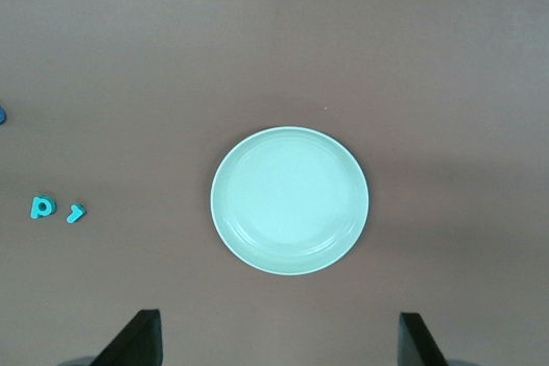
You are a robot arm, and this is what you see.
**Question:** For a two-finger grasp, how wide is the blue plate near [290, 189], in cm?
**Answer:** 20.2 cm

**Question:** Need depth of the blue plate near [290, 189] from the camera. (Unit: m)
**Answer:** Somewhere near 0.527 m.

